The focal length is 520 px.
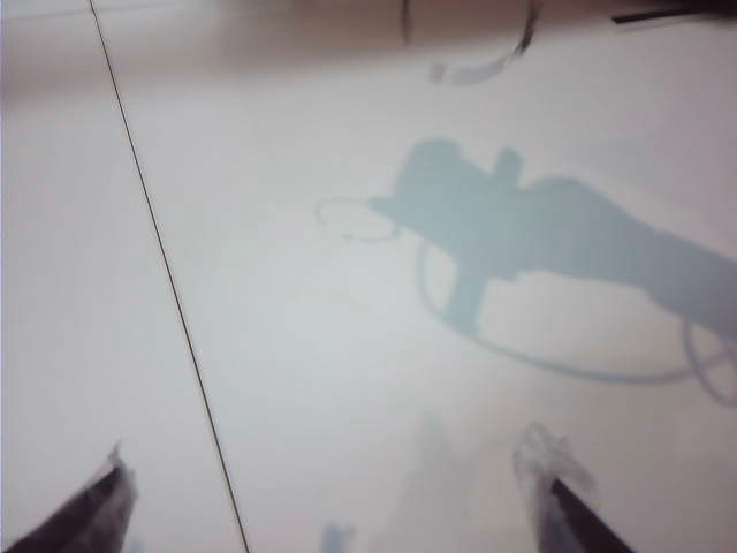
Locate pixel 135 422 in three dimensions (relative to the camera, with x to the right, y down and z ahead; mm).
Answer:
(-127, 75, 274)

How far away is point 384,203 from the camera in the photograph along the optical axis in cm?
38.5

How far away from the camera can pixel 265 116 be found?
424 mm

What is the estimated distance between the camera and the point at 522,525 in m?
0.266

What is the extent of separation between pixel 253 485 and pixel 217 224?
0.573 feet

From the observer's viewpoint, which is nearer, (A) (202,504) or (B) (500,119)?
(A) (202,504)

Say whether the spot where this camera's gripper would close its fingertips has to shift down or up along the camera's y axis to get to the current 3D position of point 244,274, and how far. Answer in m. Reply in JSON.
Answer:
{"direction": "up", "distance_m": 0.040}

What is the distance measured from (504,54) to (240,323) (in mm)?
384

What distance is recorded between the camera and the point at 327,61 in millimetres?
478

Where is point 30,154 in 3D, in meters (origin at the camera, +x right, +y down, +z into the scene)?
(-0.246, -0.087, 0.372)

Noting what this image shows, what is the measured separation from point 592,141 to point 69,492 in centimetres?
45.1

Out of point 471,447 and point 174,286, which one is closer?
point 471,447

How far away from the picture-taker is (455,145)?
432mm

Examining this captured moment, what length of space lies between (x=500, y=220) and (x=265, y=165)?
180mm

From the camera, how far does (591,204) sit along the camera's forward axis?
16.14 inches

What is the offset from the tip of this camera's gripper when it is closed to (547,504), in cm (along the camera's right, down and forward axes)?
(3.7, -0.1, -0.9)

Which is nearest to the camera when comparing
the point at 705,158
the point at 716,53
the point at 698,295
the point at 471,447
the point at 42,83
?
the point at 471,447

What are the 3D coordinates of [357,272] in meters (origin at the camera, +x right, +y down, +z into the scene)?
(-0.014, -0.004, 0.346)

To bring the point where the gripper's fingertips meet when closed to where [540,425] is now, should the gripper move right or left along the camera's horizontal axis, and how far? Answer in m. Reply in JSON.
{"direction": "right", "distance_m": 0.102}

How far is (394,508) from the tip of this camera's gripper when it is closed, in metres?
0.187

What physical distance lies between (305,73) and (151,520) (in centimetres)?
36.8

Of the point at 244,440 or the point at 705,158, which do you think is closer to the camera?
the point at 244,440

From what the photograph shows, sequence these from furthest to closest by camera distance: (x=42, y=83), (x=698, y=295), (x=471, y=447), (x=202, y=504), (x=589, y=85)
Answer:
(x=589, y=85) > (x=42, y=83) > (x=698, y=295) > (x=471, y=447) > (x=202, y=504)

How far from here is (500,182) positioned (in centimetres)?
41.2

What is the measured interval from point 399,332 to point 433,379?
36mm

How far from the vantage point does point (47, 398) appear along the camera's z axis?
0.905 feet

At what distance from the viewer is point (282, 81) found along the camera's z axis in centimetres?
45.4
